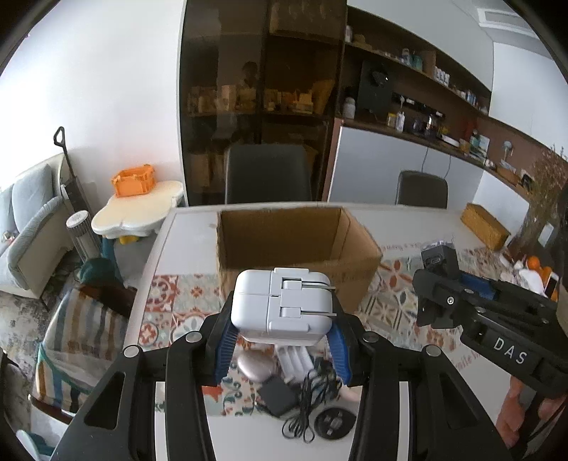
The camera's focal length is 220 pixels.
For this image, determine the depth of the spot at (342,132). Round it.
About 100 cm.
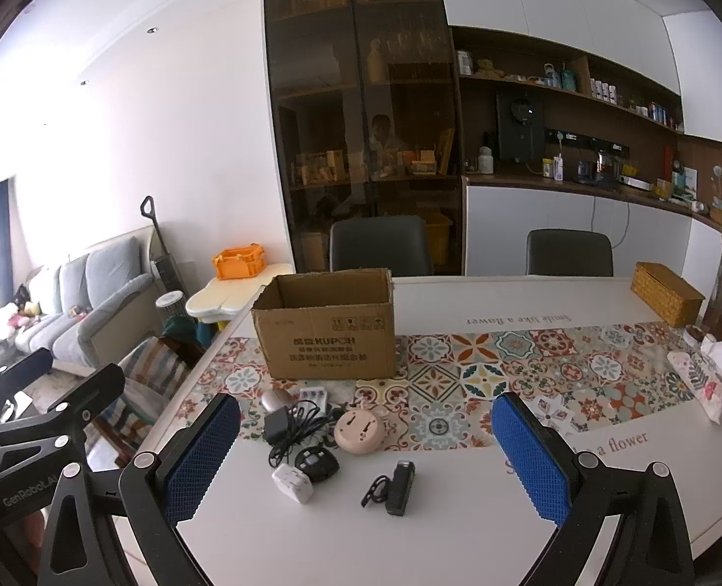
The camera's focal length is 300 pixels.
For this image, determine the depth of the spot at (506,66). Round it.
About 114 cm.
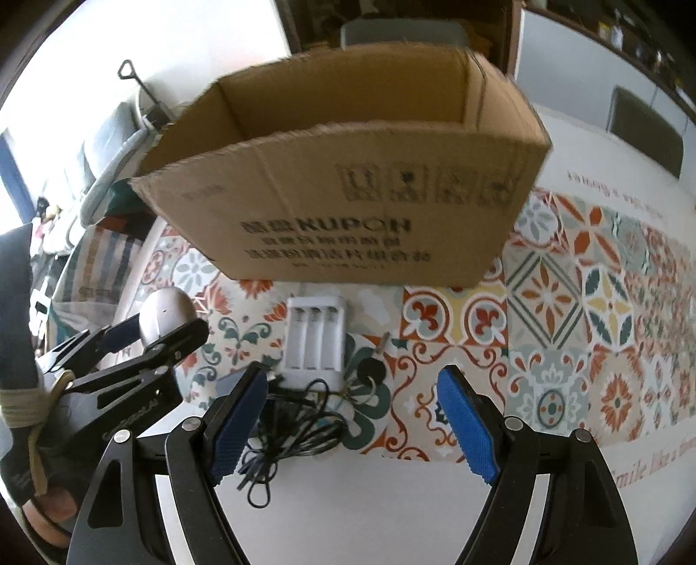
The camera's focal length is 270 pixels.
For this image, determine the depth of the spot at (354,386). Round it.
About 19 cm.
